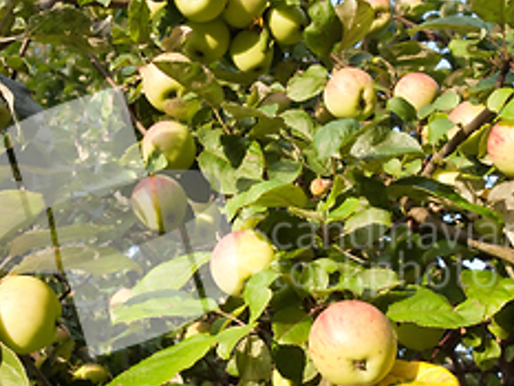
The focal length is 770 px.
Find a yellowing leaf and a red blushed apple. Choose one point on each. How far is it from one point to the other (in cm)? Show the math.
Yellowing leaf: pixel (424, 384), depth ≈ 57.3 cm
Red blushed apple: pixel (351, 345), depth ≈ 53.0 cm
Gap in the image plane ≈ 7.0 cm
Depth gap = 57.3 - 53.0 = 4.3 cm
Total distance = √(gap in the image plane² + depth gap²) = √(7.0² + 4.3²) = 8.2 cm
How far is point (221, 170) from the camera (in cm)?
63.3
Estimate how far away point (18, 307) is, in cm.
57.0
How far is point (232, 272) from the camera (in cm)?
63.2
